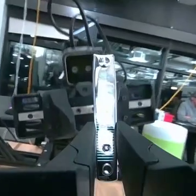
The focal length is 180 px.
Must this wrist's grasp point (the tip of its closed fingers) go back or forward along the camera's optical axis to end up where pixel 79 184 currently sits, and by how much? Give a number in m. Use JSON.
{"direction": "back", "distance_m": 0.070}

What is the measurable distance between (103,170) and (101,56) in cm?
6.9

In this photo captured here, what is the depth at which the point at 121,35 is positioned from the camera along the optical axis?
10.938 ft

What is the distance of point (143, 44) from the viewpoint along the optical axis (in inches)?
135.96

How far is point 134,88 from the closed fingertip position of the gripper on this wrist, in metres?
0.14

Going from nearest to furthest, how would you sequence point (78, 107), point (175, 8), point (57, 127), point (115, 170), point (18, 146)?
1. point (115, 170)
2. point (57, 127)
3. point (78, 107)
4. point (18, 146)
5. point (175, 8)

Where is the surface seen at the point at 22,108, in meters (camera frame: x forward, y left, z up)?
(0.216, 0.094, -0.013)

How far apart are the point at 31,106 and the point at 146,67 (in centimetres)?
353.9

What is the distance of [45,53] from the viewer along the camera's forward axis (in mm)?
3234

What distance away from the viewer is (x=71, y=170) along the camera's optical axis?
0.113 ft

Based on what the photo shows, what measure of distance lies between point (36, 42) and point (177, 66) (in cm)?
277.8

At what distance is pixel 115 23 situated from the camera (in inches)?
127.77

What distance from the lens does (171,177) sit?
0.149 ft

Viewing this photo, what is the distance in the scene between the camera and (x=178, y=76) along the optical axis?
3617 millimetres

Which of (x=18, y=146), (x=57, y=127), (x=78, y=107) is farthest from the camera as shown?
(x=18, y=146)

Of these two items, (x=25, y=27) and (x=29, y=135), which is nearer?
(x=29, y=135)

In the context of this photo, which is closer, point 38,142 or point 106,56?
point 106,56

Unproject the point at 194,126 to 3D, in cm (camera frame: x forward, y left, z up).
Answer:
(243.6, -130.1, -38.8)

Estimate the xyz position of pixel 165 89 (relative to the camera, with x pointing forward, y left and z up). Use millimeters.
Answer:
(3604, -1349, 181)

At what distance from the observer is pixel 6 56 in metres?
3.12

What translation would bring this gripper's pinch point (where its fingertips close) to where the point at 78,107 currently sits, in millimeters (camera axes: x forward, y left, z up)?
(117, 31, 6)

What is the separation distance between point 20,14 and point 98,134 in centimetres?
359.4

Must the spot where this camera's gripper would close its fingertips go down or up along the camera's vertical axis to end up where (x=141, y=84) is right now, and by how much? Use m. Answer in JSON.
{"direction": "up", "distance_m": 0.037}

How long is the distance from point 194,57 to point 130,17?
1.53 m

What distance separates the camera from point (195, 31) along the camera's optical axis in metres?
3.46

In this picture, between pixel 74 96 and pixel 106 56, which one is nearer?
pixel 106 56

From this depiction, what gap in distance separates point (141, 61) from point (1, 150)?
334.5cm
